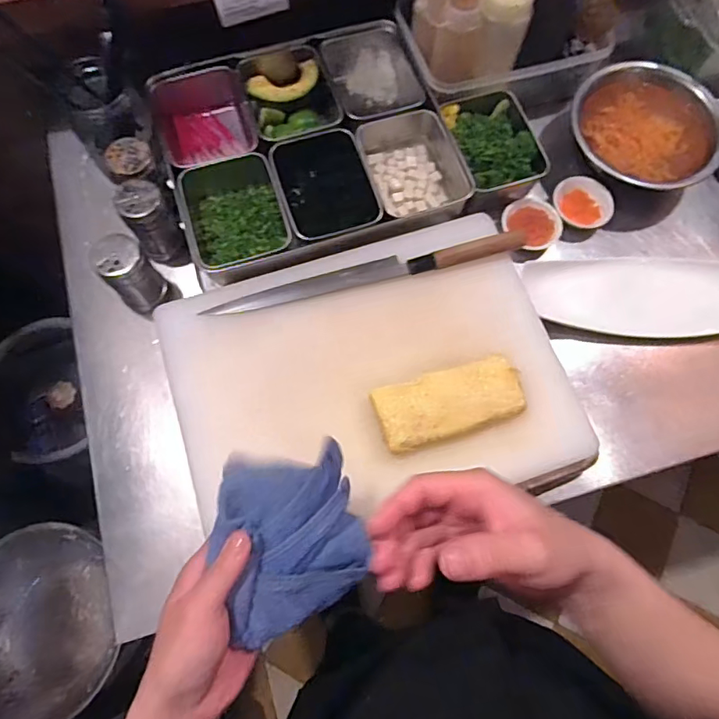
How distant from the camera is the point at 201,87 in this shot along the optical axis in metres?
0.650

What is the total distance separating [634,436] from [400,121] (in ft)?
1.558

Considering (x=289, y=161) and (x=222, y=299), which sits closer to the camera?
(x=222, y=299)

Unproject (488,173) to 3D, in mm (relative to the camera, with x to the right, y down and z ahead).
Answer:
(157, -226, 615)

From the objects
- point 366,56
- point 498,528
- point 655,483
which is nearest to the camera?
point 498,528

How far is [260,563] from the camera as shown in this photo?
352 millimetres

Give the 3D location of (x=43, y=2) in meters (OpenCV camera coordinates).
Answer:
(-0.313, -0.353, 0.503)

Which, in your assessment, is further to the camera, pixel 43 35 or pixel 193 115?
pixel 193 115

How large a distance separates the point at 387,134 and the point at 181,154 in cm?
26.5

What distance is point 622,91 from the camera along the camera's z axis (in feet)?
2.130

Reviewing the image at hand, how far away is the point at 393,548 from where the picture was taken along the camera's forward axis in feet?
1.025

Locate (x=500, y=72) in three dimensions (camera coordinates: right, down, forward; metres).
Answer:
(0.173, -0.351, 0.619)

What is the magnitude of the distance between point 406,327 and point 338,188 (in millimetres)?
225

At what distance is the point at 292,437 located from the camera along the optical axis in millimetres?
531

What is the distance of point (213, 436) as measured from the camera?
1.670ft

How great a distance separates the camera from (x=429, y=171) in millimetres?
635

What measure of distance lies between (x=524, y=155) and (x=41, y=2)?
0.532 meters

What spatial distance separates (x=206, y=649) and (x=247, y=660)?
0.135 ft

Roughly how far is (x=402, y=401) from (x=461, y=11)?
16.72 inches

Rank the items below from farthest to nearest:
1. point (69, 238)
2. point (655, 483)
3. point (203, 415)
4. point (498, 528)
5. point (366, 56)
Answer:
point (655, 483) > point (366, 56) > point (69, 238) > point (203, 415) > point (498, 528)

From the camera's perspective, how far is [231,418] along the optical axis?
0.519 meters

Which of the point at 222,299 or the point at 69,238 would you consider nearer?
the point at 222,299

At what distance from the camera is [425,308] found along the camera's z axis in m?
0.547
